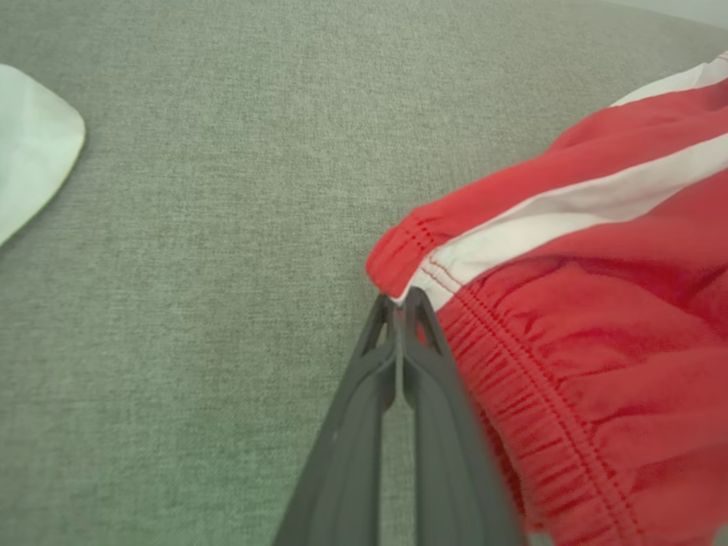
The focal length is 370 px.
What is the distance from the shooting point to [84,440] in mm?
105

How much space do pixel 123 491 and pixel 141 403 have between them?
0.93 inches

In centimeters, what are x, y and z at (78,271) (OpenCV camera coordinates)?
(-9.0, 0.0, 12.3)

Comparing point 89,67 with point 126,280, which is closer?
point 126,280

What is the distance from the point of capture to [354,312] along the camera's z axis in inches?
4.93

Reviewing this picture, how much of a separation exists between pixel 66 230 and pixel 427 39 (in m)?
0.18

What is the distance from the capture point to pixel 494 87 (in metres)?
0.18

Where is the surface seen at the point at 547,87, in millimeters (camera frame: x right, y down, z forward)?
(95, -96, 185)

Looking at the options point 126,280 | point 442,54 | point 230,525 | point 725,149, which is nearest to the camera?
point 230,525

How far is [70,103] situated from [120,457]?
0.438ft

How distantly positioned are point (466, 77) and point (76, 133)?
6.50 inches

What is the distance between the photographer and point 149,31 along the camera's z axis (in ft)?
0.57

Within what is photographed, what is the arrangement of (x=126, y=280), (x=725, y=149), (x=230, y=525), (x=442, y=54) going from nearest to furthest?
1. (x=230, y=525)
2. (x=126, y=280)
3. (x=725, y=149)
4. (x=442, y=54)

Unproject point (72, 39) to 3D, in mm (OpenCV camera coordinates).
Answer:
(-125, -101, 167)

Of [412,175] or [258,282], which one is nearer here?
[258,282]

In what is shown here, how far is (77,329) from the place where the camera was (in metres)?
0.12

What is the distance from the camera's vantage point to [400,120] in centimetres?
16.2

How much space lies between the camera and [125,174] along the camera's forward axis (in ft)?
0.45

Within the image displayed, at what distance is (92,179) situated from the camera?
0.14m

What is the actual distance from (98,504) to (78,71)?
0.16 meters

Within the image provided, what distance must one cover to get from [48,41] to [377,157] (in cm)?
15.1

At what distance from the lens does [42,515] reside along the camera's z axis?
0.321 ft
